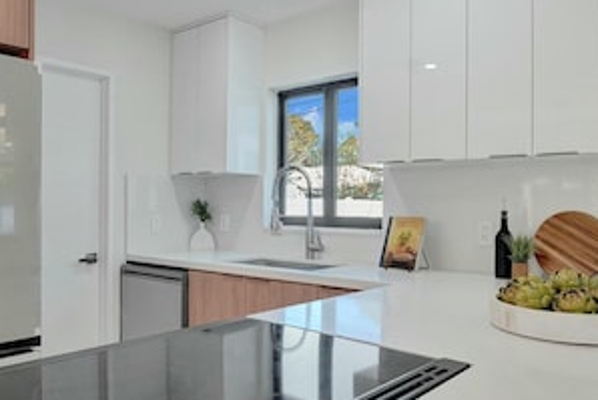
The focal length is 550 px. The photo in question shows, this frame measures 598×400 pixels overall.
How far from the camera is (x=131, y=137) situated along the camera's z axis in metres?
3.50

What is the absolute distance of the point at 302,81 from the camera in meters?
3.44

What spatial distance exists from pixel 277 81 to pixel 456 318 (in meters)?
2.37

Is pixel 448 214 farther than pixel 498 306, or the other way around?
pixel 448 214

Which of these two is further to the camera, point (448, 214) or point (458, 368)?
point (448, 214)

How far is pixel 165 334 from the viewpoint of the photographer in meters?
1.34

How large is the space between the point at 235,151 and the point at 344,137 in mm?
679

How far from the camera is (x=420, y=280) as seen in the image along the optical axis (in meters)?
2.39

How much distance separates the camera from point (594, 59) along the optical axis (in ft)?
6.76

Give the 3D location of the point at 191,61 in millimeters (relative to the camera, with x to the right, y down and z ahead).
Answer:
(-706, -899, 3614)

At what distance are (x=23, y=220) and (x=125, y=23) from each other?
69.7 inches

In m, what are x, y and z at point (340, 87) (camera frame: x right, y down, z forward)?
(0.25, -0.68, 3.38)

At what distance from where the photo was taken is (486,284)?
89.9 inches

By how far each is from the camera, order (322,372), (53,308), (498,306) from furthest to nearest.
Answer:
(53,308) → (498,306) → (322,372)

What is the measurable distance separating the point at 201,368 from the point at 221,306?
177 centimetres

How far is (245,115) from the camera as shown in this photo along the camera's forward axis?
3518mm

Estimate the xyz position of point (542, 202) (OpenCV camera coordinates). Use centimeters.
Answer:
(108, 1, 247)

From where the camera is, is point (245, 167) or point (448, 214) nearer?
point (448, 214)

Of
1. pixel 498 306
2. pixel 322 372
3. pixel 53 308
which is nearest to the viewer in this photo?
pixel 322 372

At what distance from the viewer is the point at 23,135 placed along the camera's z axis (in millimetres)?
2172

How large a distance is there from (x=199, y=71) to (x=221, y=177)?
2.43 feet

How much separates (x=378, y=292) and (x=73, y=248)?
2.06 m

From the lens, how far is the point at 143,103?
358cm
